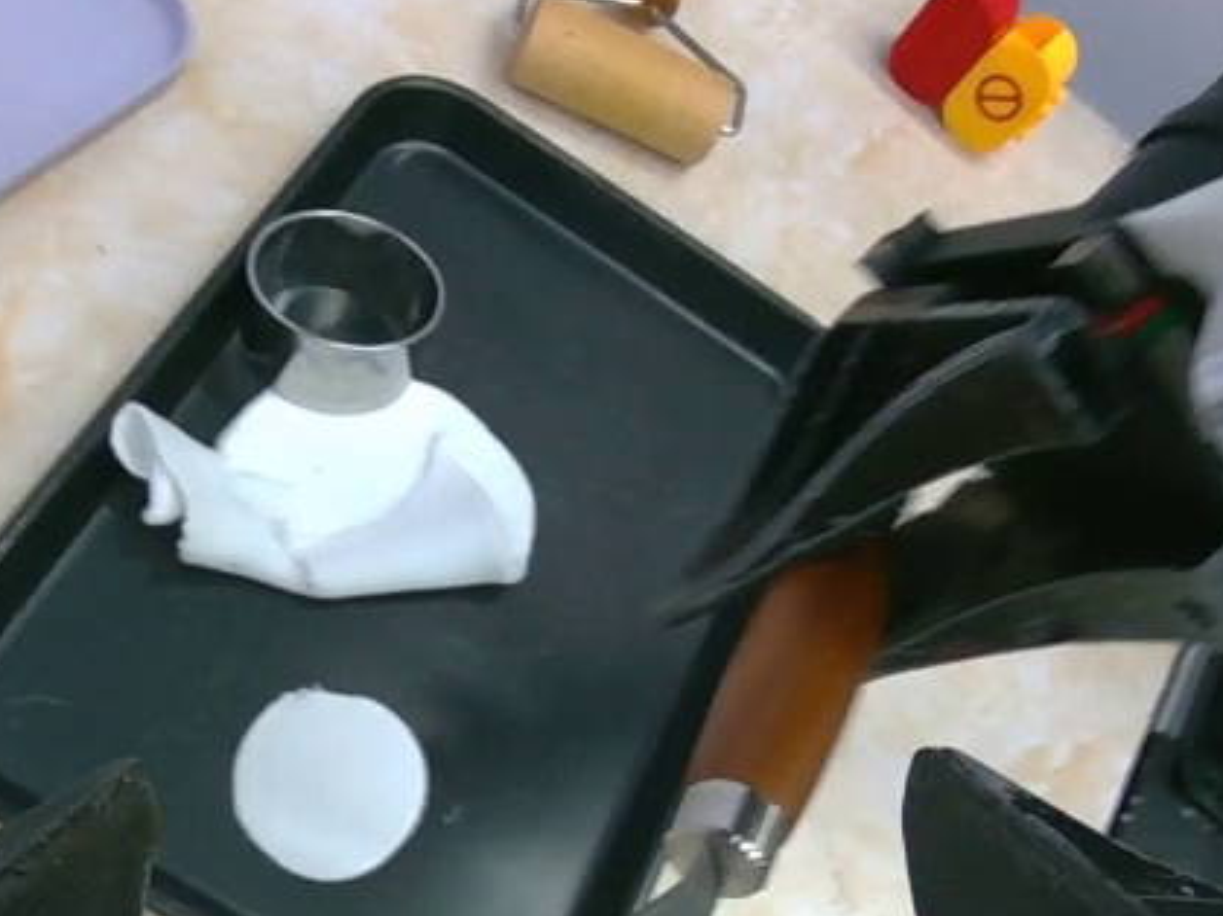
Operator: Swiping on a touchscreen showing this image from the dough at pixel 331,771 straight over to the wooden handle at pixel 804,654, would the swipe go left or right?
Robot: right
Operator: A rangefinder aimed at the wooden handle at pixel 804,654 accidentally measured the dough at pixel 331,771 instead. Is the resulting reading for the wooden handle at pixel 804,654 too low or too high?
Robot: too high
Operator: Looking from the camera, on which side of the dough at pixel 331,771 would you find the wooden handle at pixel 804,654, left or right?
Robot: right
